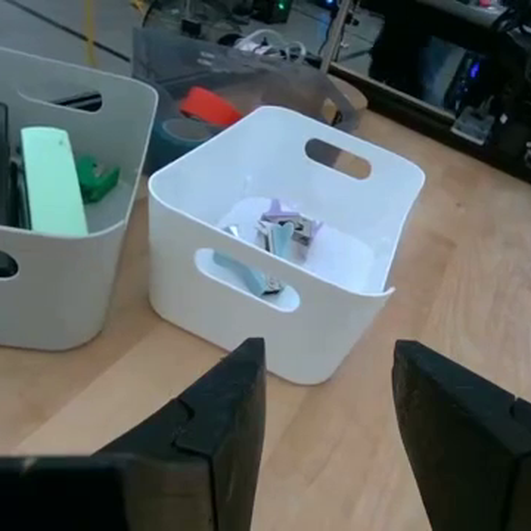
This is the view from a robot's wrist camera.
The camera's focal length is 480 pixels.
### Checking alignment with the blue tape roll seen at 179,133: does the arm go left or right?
Left.

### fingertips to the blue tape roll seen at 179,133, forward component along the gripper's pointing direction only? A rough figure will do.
Looks like 0.34m.

